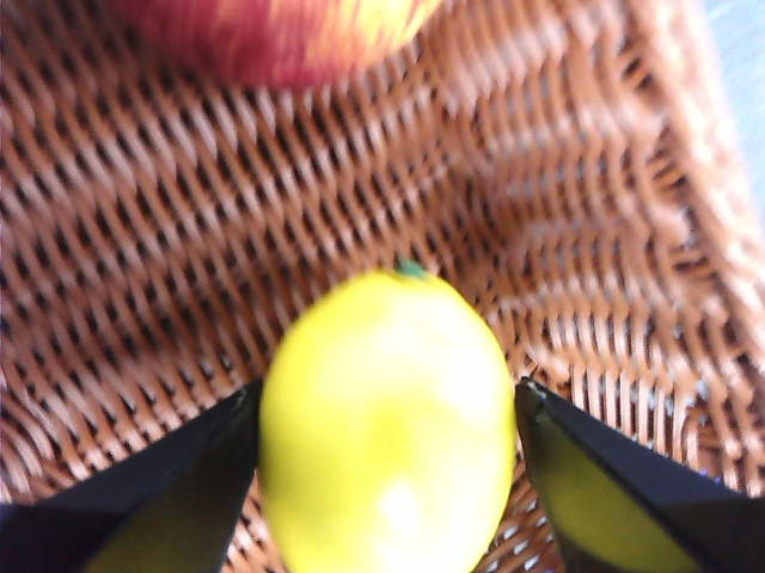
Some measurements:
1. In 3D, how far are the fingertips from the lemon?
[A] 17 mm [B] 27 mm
[B]
